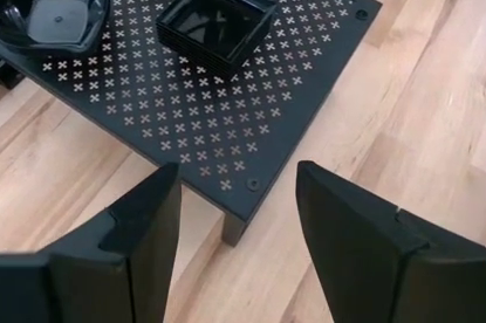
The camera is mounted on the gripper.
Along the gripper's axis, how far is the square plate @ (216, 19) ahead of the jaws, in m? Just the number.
0.183
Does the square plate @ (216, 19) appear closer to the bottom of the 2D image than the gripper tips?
no
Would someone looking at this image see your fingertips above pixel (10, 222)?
yes
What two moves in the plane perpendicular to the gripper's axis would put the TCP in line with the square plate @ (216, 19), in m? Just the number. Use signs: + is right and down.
(-0.004, -0.028)
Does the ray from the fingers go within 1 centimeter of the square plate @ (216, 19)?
no
